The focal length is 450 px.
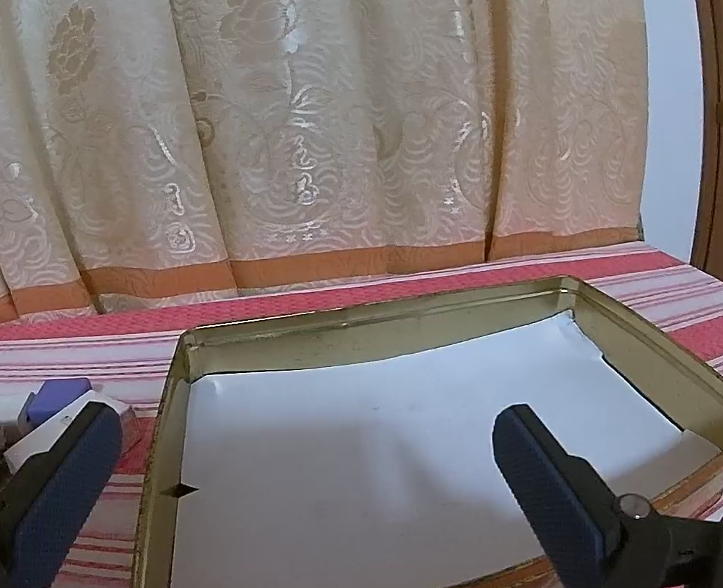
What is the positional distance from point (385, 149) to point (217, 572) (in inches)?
15.14

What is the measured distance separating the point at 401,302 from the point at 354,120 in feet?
0.605

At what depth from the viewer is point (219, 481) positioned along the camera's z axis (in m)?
0.207

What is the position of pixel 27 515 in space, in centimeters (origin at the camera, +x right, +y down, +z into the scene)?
(-5.6, 4.0, 5.5)

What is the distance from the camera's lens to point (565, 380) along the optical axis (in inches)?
11.06

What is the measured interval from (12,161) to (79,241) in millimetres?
115

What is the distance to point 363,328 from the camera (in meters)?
0.302

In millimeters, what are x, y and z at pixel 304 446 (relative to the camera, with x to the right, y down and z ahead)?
(-30, 84, 236)

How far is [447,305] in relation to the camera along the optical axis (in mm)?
314

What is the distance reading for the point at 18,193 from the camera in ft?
1.051

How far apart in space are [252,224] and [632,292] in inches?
15.55

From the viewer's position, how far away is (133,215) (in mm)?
379

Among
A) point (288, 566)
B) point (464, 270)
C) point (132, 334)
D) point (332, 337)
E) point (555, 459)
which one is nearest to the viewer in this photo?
point (555, 459)

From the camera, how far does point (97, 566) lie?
6.21 inches

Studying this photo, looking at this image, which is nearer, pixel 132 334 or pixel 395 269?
pixel 132 334

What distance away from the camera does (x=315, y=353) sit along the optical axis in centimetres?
29.8

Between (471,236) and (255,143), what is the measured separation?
0.810 ft

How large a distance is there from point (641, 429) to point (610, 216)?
0.376m

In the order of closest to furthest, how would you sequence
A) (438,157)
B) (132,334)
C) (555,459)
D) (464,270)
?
(555,459) → (132,334) → (438,157) → (464,270)

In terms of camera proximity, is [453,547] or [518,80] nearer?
[453,547]

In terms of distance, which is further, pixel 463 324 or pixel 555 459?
pixel 463 324

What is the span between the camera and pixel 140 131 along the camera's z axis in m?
0.338

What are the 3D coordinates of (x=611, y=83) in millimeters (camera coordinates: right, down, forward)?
(301, -239, 428)
